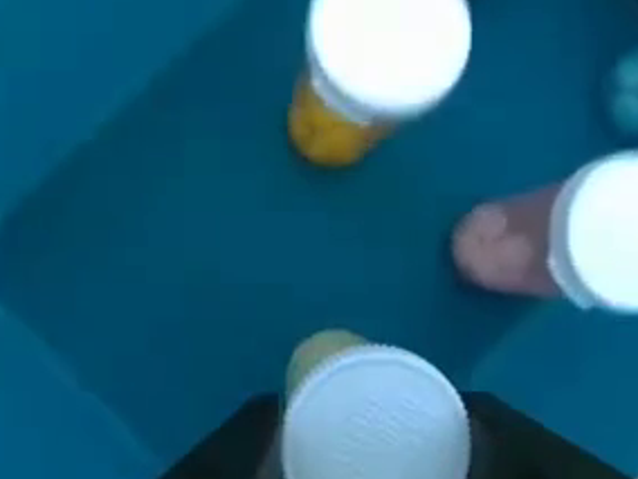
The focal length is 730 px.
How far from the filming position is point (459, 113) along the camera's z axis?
7.28 inches

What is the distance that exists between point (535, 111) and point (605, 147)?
20 mm

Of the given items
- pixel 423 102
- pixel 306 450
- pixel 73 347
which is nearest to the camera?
pixel 306 450

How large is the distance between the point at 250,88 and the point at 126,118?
3.0cm

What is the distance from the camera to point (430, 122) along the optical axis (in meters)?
0.184

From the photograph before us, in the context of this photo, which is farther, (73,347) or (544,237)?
(73,347)

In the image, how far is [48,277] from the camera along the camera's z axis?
167 millimetres

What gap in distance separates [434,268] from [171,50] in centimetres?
8.2

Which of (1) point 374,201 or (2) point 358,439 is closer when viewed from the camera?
(2) point 358,439

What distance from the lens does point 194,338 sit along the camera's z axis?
0.172 meters

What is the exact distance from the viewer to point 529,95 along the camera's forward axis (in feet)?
0.616

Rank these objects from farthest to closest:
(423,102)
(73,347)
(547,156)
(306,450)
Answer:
(547,156) > (73,347) > (423,102) > (306,450)

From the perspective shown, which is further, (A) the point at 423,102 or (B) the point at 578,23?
(B) the point at 578,23

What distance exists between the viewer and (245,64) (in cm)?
17.7

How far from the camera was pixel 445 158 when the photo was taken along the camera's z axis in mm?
184

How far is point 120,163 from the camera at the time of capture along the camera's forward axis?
171mm

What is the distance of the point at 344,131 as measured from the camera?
15.3 centimetres

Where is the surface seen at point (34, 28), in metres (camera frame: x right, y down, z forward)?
(-0.047, -0.035, 0.122)

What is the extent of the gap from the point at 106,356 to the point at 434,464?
0.320 ft

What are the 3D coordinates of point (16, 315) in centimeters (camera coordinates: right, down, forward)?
(-7.0, 1.8, 16.5)

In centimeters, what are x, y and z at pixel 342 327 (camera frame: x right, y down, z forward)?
(0.6, 2.2, 17.7)

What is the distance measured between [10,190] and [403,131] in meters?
0.094
